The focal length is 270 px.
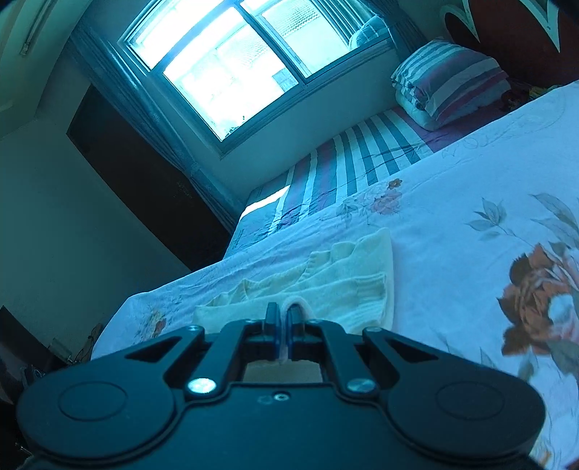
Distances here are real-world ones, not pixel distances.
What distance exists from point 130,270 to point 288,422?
282.3cm

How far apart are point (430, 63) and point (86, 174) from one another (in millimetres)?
3081

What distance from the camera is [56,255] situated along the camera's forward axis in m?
1.784

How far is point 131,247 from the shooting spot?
98.00 inches

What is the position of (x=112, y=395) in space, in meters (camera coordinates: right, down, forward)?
(-0.041, 0.035, 0.047)

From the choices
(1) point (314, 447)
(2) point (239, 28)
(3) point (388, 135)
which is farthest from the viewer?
(2) point (239, 28)

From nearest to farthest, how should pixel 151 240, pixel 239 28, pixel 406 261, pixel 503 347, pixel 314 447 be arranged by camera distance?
pixel 314 447, pixel 503 347, pixel 406 261, pixel 239 28, pixel 151 240

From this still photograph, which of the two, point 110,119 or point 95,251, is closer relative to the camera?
point 110,119

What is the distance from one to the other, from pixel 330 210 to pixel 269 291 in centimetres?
19.7

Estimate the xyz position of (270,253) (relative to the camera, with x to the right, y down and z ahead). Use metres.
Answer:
(-0.028, 0.013, 0.545)

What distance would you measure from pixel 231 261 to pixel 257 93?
5.582ft

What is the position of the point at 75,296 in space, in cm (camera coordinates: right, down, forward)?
(-183.8, 43.5, 182.7)

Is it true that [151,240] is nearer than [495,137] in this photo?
No

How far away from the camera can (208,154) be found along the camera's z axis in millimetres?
2069

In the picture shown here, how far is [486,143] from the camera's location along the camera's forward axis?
0.327 metres

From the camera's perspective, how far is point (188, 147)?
2.035 metres

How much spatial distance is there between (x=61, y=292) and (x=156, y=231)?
1.253 m

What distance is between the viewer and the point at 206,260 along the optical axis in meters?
2.777

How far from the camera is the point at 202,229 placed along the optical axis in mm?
2538

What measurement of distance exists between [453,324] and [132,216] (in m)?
3.014

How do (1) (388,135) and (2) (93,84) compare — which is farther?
(2) (93,84)

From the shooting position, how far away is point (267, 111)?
182.4cm

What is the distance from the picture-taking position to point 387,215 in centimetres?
39.2
